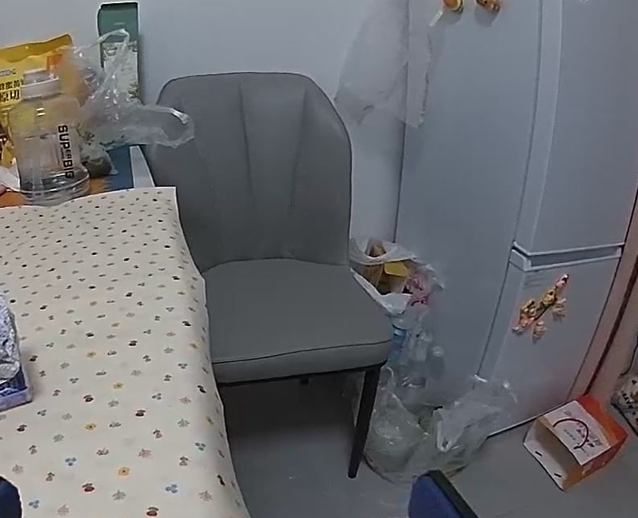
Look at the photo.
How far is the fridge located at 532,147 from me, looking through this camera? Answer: 97 cm.
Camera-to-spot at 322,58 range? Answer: 126 cm.
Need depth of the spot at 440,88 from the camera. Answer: 120 cm.
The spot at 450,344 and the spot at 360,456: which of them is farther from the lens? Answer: The spot at 450,344.
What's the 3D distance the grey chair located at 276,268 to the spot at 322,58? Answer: 59 cm.
